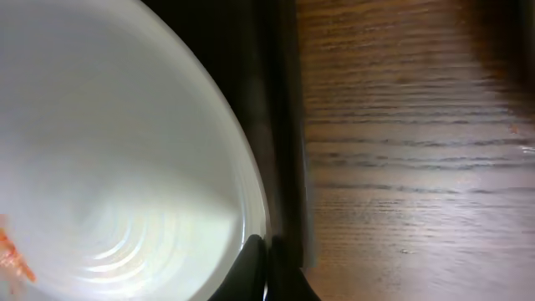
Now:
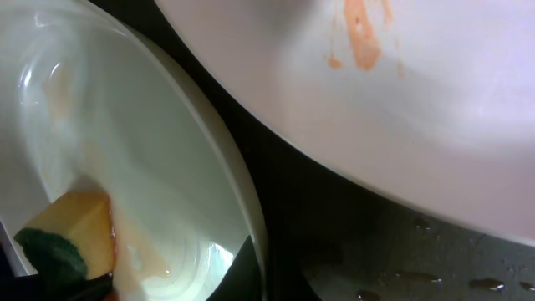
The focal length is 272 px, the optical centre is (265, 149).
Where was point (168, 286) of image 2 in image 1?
out of view
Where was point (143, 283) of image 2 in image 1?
out of view
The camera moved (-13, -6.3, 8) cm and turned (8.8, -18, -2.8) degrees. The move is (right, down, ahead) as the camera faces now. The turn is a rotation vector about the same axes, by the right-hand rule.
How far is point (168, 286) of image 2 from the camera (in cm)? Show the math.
Match in image 1: out of view, so can't triangulate
Depth by eye ≈ 13.8 cm
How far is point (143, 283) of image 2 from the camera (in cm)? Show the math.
Match in image 1: out of view, so can't triangulate
Depth by eye ≈ 14.7 cm
